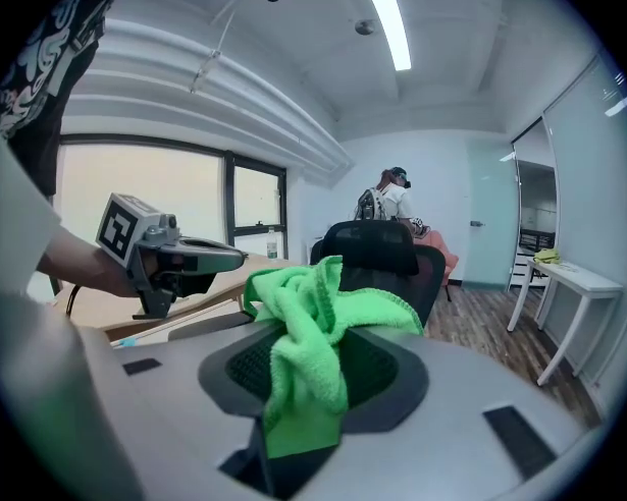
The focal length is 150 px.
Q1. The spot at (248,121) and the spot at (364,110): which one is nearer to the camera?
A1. The spot at (248,121)

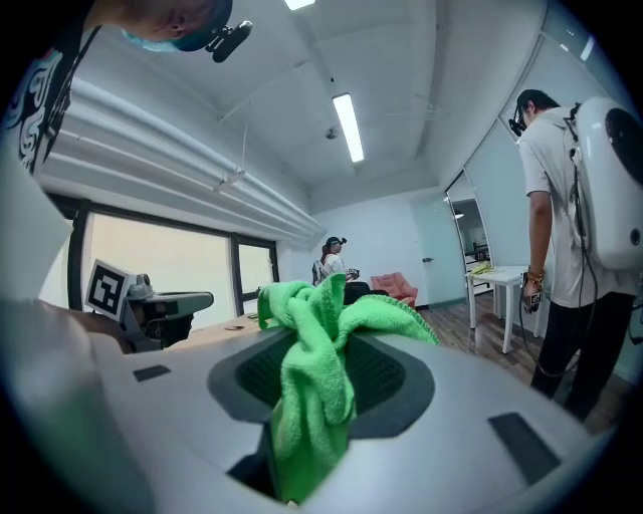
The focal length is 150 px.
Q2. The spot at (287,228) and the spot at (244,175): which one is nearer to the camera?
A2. The spot at (244,175)

